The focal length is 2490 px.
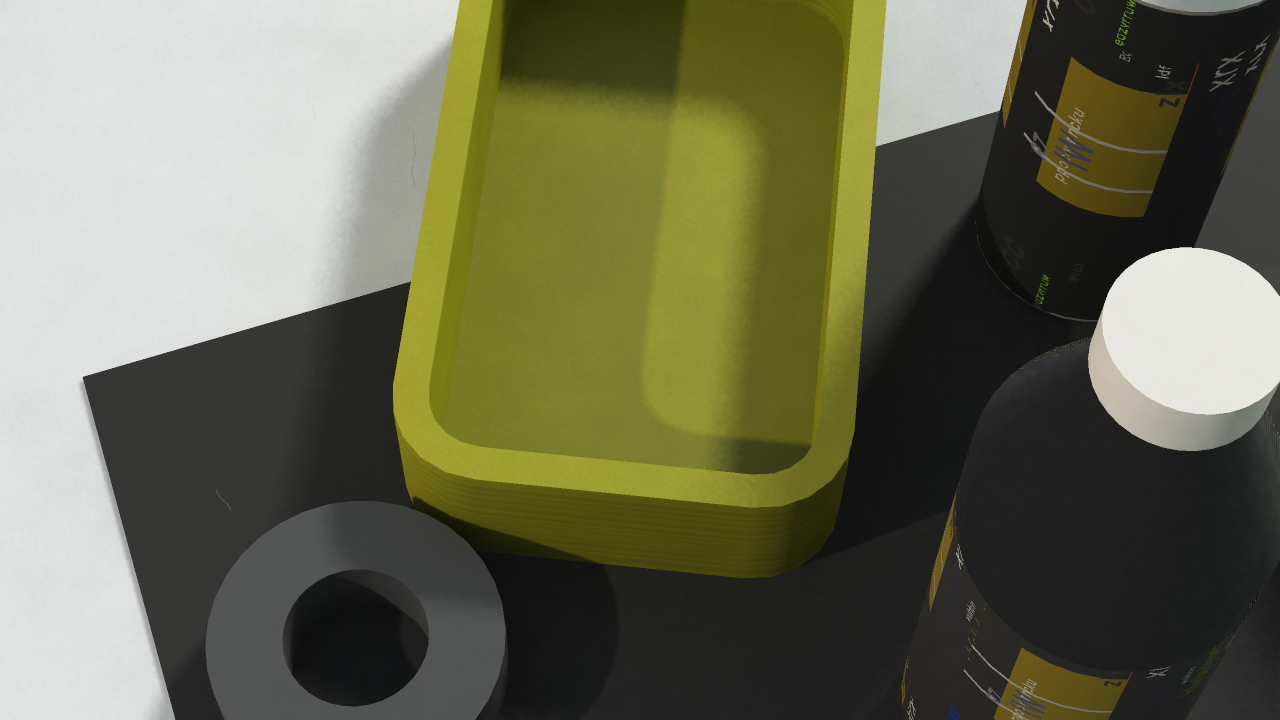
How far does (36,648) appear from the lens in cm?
56.3

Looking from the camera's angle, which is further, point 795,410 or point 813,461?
point 795,410

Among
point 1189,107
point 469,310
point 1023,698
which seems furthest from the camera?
point 469,310

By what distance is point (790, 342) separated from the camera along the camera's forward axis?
597 mm

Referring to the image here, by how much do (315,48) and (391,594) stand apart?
0.517 feet

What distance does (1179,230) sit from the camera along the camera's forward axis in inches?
22.40

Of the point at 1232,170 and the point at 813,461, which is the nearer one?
the point at 813,461

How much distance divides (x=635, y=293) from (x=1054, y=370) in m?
0.19

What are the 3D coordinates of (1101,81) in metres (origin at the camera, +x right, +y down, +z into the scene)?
(0.096, -0.058, 0.516)

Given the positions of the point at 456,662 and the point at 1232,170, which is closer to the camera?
the point at 456,662

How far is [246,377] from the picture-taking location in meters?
0.59

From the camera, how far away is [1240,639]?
0.57m

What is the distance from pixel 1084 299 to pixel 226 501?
0.21m

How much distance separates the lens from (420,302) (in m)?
0.56

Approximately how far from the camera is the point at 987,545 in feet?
1.43

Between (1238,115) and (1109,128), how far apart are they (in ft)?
0.10

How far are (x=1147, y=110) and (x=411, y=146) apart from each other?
0.20 meters

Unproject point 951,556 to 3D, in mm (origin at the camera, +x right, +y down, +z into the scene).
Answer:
(58, 37, 464)

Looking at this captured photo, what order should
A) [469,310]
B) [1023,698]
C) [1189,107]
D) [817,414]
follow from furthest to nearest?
[469,310] → [817,414] → [1189,107] → [1023,698]

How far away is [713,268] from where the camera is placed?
606mm

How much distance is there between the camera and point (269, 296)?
1.988 feet

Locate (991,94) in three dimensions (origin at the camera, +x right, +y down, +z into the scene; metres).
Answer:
(0.090, -0.068, 0.636)
